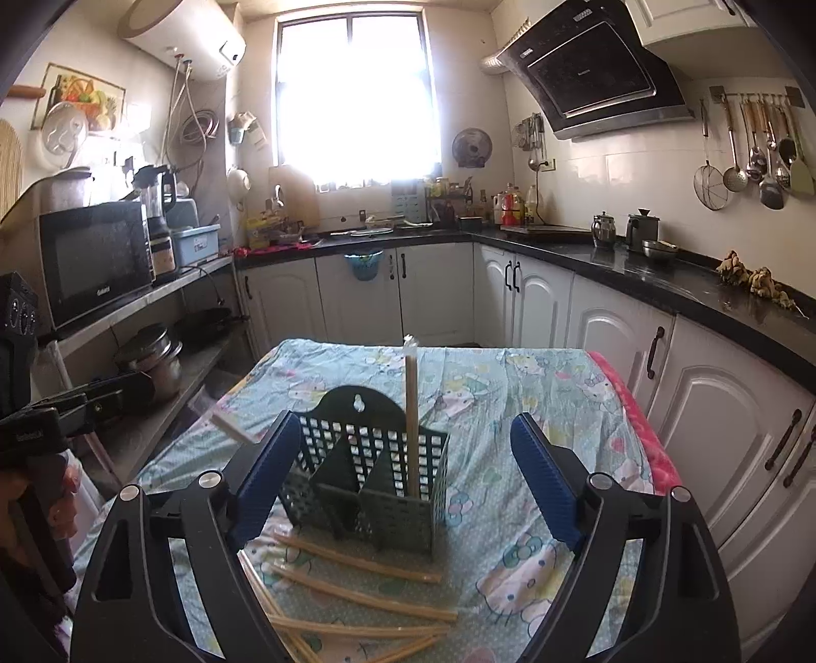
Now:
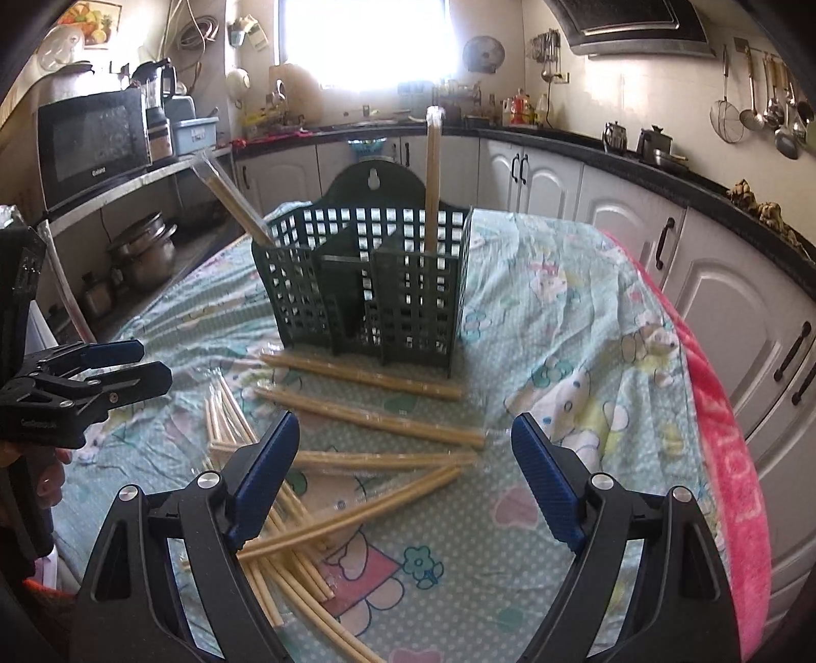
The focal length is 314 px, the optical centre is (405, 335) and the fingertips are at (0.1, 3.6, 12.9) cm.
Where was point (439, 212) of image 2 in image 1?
[419, 436]
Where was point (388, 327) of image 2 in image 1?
[380, 531]
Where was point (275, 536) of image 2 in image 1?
out of view
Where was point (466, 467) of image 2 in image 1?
[441, 636]
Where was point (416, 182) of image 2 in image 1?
[397, 409]
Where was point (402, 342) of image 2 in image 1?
[391, 539]
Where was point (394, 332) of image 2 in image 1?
[384, 534]
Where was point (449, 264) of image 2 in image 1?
[424, 504]
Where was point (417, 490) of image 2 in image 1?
[404, 653]
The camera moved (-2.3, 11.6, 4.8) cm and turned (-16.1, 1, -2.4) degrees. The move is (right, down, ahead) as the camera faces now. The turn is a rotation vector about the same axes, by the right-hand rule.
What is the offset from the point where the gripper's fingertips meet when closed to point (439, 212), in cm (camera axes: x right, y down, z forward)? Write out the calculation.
Same point in image 1: (419, 436)
Lens distortion: too large to triangulate
Depth by eye: about 25.5 cm
Right of the camera: about 2.9 cm
Down from the camera: about -10.5 cm
From the fingertips = (right, down, depth) - fingertips = (2.9, -10.5, 25.5) - (0.1, 3.6, 12.9) = (2.8, -14.1, 12.6) cm
Between the fingers? no
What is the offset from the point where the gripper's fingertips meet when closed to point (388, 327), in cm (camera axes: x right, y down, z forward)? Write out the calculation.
Same point in image 1: (380, 531)
Lens distortion: too large to triangulate
Depth by eye: about 25.7 cm
Right of the camera = (x - centre x) * depth / focal length = (388 - 405) * 25.7 / 314 = -1.4 cm
Down from the camera = (y - centre y) * depth / focal length = (327 - 335) * 25.7 / 314 = -0.7 cm
From the fingertips = (right, down, depth) - fingertips = (-1.4, -0.7, 25.7) - (0.1, 3.6, 12.9) = (-1.5, -4.3, 12.8) cm
Between the fingers? no
